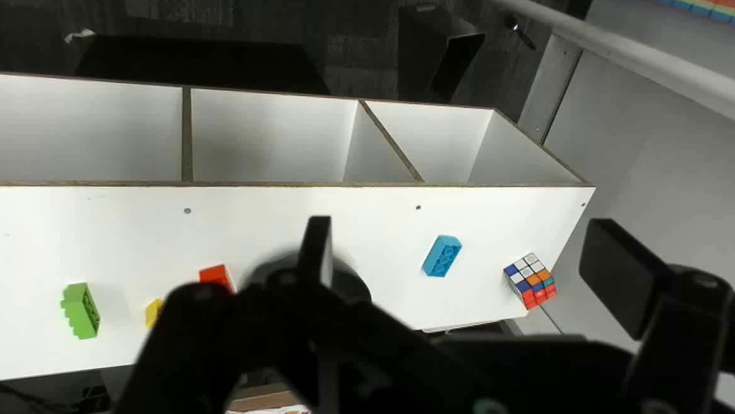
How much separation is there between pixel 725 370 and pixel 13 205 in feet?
1.890

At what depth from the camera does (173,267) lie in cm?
57.1

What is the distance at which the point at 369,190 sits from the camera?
59.4 centimetres

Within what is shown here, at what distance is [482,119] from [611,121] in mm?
616

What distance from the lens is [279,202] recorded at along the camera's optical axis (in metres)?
0.564

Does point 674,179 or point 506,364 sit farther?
point 674,179

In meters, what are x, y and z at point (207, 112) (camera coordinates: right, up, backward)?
(-0.282, 0.166, -0.820)

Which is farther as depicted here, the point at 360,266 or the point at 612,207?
the point at 612,207

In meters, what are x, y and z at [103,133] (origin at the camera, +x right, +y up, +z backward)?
(-0.436, 0.121, -0.769)

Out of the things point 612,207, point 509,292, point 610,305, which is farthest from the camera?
point 612,207

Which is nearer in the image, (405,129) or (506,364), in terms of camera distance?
(506,364)

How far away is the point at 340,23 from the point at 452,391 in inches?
56.91

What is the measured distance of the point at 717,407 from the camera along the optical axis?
0.078m

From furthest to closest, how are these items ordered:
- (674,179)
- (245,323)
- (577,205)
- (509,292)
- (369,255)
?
(674,179), (509,292), (577,205), (369,255), (245,323)

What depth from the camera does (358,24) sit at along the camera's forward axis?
141.1cm

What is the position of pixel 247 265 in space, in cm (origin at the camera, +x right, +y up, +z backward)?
(-15.6, -7.7, -60.3)

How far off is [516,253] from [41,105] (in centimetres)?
78.0

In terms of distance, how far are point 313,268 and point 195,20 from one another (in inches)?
53.02

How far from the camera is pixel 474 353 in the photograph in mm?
89

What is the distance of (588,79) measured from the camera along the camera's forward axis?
1.446 metres

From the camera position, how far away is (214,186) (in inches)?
20.92

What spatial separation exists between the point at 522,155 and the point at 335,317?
83.4 centimetres

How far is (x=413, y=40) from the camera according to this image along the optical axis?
1.360 m
